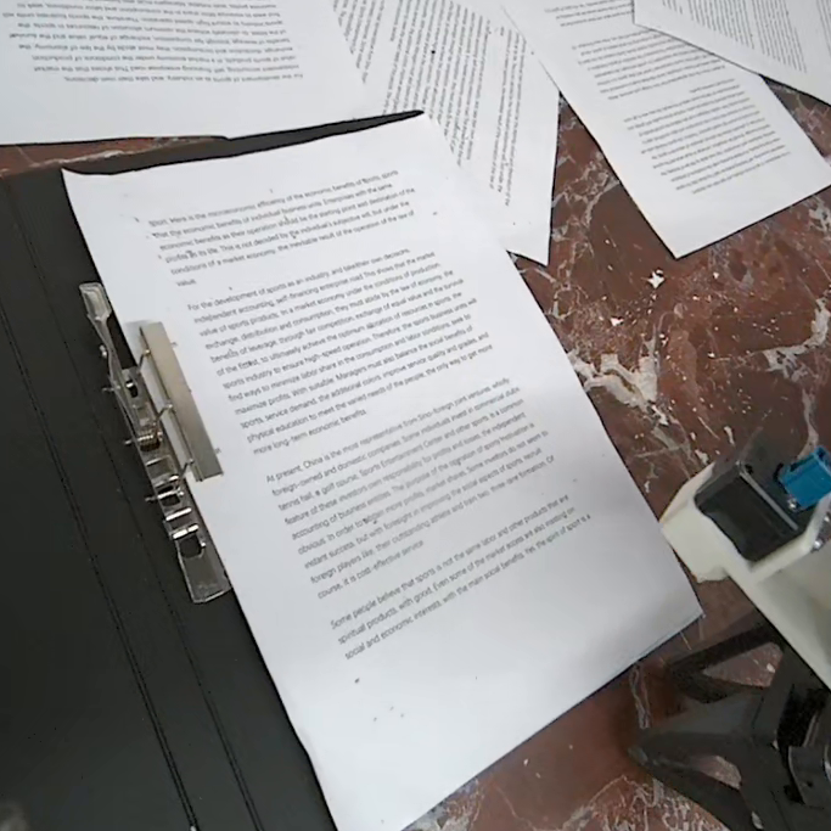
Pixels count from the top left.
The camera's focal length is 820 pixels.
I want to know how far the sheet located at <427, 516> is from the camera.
37.9 cm.

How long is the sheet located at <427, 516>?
29.6 cm.

